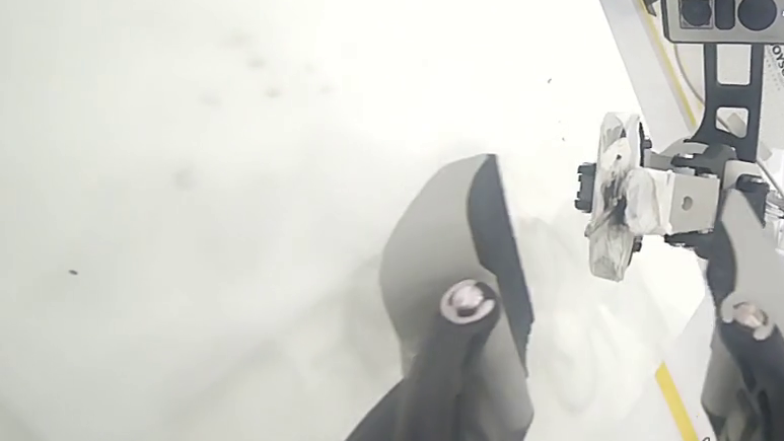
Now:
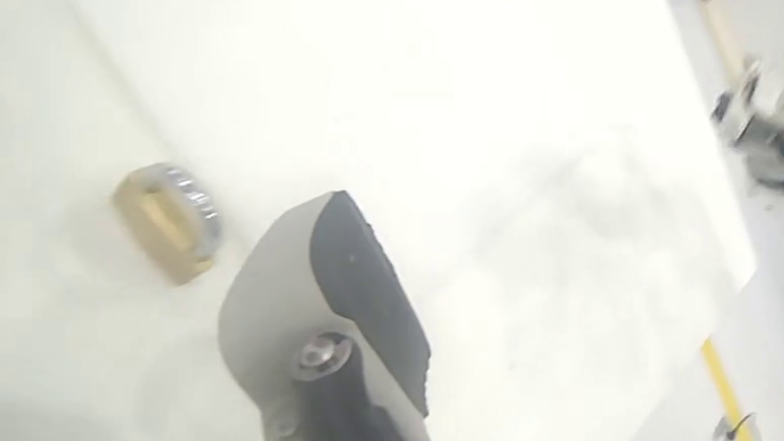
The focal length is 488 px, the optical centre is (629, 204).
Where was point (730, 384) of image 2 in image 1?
[685, 410]
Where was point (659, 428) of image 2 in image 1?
out of view
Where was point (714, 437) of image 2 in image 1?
out of view
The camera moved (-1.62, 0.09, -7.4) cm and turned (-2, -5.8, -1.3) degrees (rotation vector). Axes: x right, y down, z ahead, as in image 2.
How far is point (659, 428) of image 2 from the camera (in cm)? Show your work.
Match in image 1: out of view, so can't triangulate
Depth ≈ 164.1 cm
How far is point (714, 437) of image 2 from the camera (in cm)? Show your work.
Match in image 1: out of view, so can't triangulate
Depth ≈ 187.7 cm
